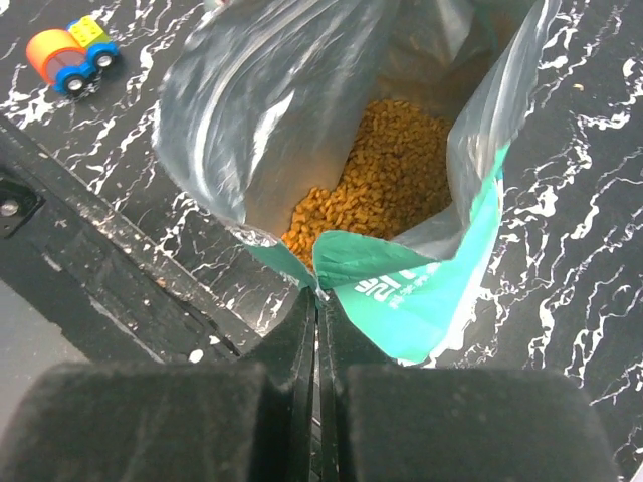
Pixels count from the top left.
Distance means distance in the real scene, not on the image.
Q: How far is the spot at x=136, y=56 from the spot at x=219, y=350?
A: 0.403 m
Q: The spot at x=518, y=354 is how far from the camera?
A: 0.463 m
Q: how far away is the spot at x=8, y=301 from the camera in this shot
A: 0.482 m
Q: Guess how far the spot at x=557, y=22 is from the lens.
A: 0.520 m
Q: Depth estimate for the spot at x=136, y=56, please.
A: 0.523 m
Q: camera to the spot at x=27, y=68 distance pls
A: 0.523 m
